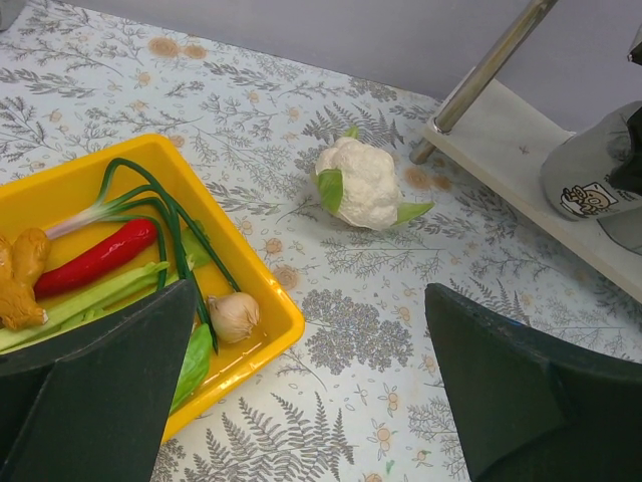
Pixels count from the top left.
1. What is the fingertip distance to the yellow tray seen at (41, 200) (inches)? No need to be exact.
about 12 in
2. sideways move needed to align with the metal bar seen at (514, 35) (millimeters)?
right 202 mm
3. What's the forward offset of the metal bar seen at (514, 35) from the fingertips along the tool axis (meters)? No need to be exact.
about 0.33 m
